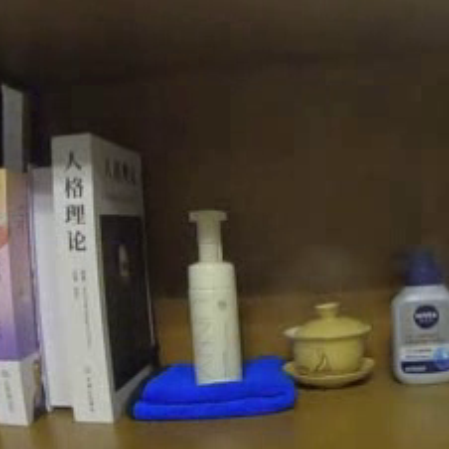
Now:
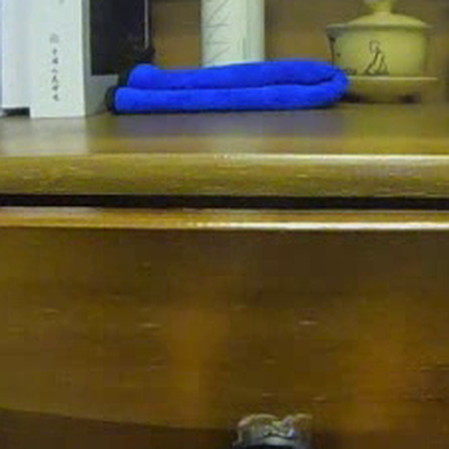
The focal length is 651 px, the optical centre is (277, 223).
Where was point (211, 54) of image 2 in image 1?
[201, 365]
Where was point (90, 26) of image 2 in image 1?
[111, 351]
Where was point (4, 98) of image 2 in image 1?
[53, 399]
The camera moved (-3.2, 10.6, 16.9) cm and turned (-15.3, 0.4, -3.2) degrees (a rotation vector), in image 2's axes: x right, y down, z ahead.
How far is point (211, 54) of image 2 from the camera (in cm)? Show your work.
Match in image 1: (201, 365)
Lens distortion: too large to triangulate
Depth ≈ 41.3 cm
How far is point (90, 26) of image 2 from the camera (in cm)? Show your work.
Match in image 1: (111, 351)
Lens distortion: too large to triangulate
Depth ≈ 35.0 cm
